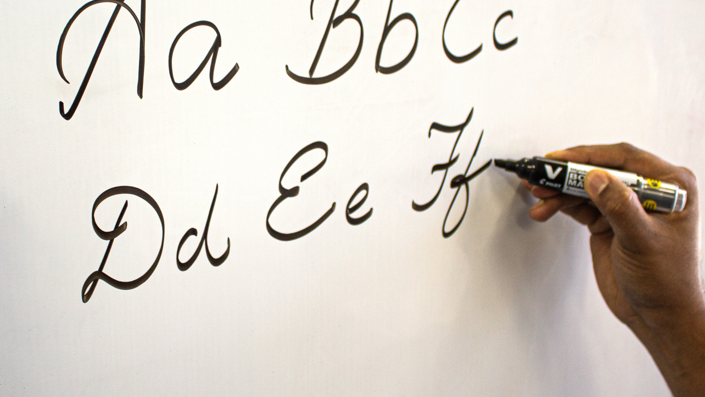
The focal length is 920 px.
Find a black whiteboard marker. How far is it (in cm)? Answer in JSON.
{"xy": [577, 174], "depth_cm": 50.8}
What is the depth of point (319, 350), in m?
0.486
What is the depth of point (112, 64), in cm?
41.7
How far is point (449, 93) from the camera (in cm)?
50.9
